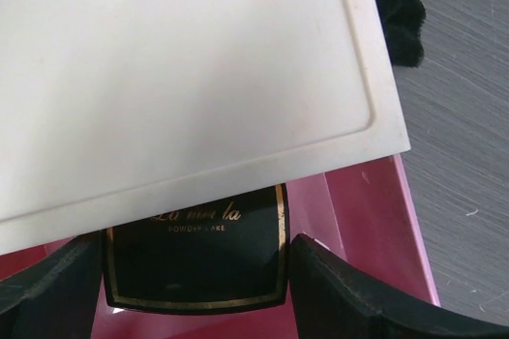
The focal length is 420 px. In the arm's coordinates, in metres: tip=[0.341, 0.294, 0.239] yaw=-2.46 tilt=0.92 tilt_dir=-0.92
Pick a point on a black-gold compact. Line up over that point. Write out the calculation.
Black-gold compact: pixel (196, 258)
Going straight down, the gripper lands at: (193, 241)
Error right in the image ≈ 0.001 m
Error up in the image ≈ -0.003 m
Image right, in the arm's axes = (cos(yaw), sin(yaw)) = (cos(-2.46), sin(-2.46)) = (-0.777, -0.630)
Image up, in the arm's axes = (-sin(yaw), cos(yaw)) = (0.630, -0.777)
Move = error right · image right + error up · image up = 0.001 · (-0.777, -0.630) + (-0.003) · (0.630, -0.777) = (-0.003, 0.002) m
Target = tip + move = (0.341, 0.294) + (-0.003, 0.002) = (0.338, 0.296) m
Length of the move = √((-0.003)² + 0.002²) = 0.004 m
Lined up already (within 0.02 m)? 0.004 < 0.02, so yes
